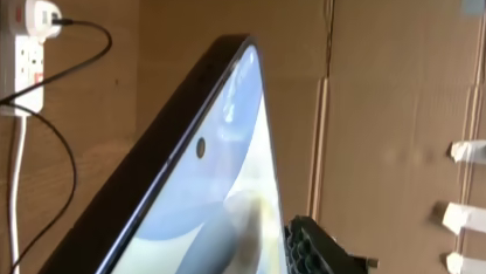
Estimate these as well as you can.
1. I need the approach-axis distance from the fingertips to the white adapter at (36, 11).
38.4 cm.
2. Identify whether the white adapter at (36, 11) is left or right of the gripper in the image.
Left.
